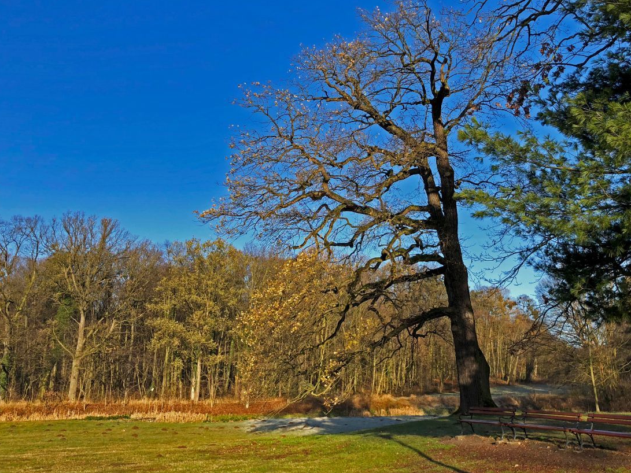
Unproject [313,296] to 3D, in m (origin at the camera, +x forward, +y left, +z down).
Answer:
(10.21, 0.03, 1.31)

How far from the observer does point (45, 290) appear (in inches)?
1446

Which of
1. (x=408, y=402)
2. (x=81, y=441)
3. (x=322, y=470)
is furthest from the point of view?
(x=408, y=402)

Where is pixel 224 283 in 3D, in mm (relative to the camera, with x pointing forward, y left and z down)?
(34300, 6660, 3463)

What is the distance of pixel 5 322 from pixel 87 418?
12.2 m

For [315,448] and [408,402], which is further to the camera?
[408,402]

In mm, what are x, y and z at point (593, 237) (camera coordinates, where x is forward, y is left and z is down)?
(5902, -3593, 11)

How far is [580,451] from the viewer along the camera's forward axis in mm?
7355

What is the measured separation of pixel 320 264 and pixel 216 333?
30512 millimetres

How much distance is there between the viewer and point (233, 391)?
38015 mm

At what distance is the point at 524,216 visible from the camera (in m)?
6.04

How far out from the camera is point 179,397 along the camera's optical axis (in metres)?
35.3

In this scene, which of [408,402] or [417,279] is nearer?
[417,279]

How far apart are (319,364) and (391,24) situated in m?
9.05

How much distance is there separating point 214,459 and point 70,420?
17303 mm

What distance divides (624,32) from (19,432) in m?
24.4

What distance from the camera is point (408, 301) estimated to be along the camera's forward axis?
1302 cm

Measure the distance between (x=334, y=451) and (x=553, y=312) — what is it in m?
5.94

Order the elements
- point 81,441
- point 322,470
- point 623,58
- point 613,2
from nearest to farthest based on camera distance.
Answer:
point 613,2 → point 623,58 → point 322,470 → point 81,441

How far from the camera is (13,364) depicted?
33.7 metres

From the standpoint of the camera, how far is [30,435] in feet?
63.3

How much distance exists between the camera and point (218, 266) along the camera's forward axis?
34.6 m

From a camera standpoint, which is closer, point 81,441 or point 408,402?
point 81,441
